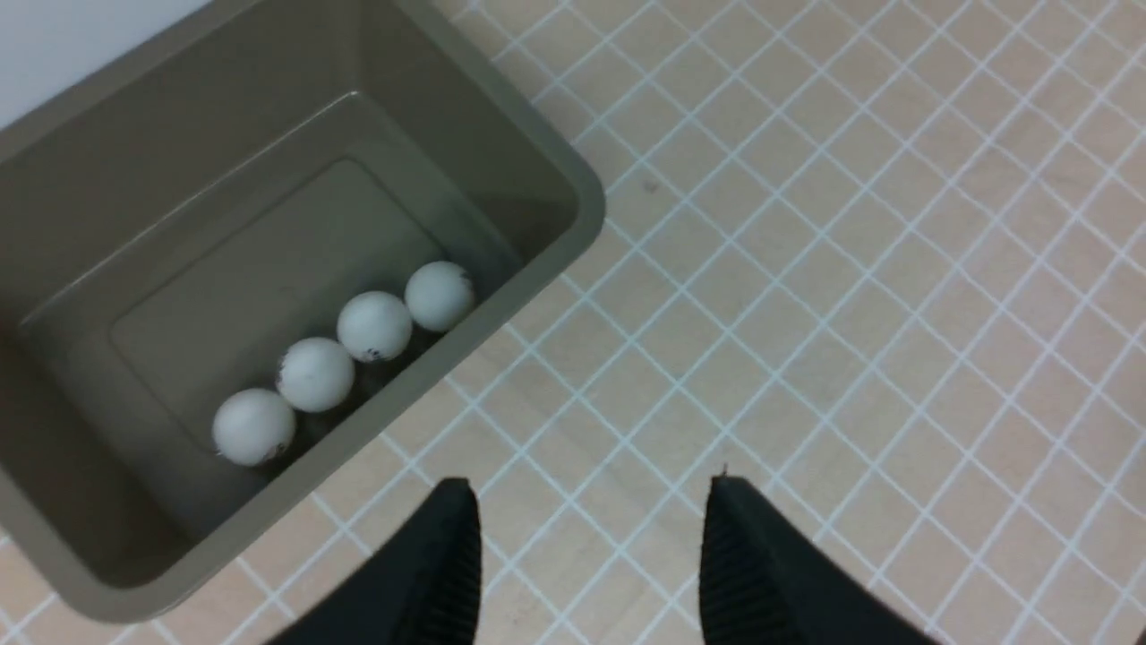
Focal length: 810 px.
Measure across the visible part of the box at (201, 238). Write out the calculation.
True size ≈ 22.4 cm
Opposite edges: (71, 87), (373, 437)
Apparent size = √((373 - 71)² + (437 - 87)²) = 462 px
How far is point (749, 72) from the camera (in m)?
0.562
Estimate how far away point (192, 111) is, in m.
0.434
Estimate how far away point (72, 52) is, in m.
0.381
